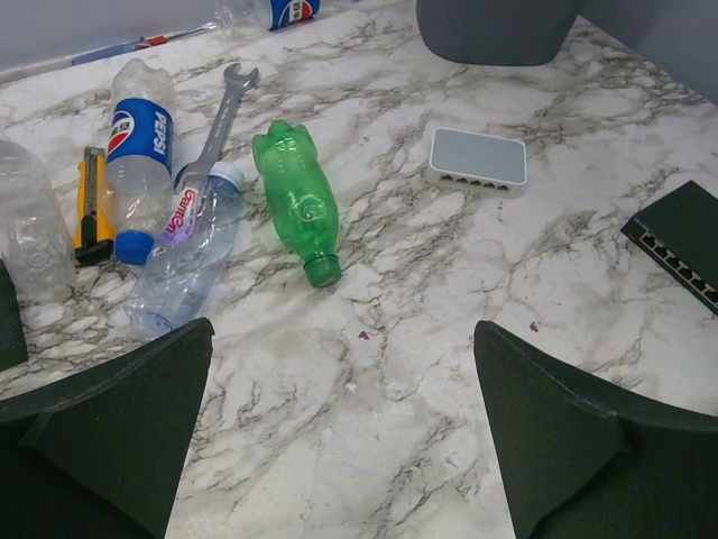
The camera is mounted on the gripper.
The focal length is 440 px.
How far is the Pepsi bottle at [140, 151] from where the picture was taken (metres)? Roughly 0.402 m from the viewpoint.
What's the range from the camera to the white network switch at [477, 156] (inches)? Looks like 18.5 in.
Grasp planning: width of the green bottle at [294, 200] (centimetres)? Maybe 5.9 cm.
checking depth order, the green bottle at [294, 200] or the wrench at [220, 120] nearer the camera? The green bottle is closer to the camera.
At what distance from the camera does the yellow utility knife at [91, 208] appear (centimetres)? 41.0 cm.
